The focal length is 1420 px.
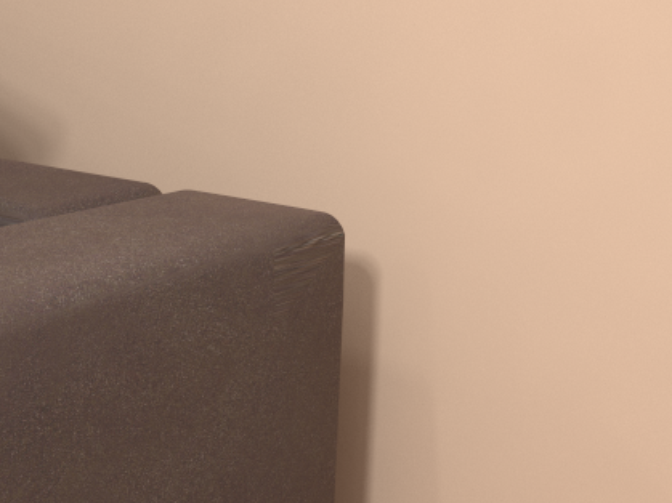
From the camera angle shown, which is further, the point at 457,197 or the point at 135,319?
the point at 457,197

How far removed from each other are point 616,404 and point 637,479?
104 millimetres

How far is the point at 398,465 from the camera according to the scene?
79.7 inches

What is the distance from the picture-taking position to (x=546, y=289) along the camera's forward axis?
6.10 feet

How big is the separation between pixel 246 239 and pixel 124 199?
0.28 m

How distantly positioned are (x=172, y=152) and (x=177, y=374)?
0.71 metres

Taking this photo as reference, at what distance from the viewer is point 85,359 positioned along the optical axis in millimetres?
1357

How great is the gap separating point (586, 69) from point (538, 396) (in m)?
0.44

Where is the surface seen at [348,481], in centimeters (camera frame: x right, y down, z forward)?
(2, 34, 207)

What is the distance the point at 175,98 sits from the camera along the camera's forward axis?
212 centimetres

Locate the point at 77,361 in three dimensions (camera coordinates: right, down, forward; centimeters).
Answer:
(-24, 10, 135)

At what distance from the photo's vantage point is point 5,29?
2.27 meters

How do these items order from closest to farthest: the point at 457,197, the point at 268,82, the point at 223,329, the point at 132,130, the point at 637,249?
the point at 223,329 < the point at 637,249 < the point at 457,197 < the point at 268,82 < the point at 132,130

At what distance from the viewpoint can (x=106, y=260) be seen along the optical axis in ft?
4.74

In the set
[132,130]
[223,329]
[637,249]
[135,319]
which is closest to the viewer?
[135,319]

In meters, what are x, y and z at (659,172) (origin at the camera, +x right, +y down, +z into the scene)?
(0.40, -0.10, 1.75)

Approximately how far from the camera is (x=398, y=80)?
1.92 metres

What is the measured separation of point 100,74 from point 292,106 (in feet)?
1.12

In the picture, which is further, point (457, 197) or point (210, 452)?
point (457, 197)

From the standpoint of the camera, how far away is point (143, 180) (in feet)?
7.14

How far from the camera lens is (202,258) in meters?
1.52

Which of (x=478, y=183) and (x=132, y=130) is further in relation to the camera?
(x=132, y=130)

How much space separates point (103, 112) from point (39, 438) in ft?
3.15
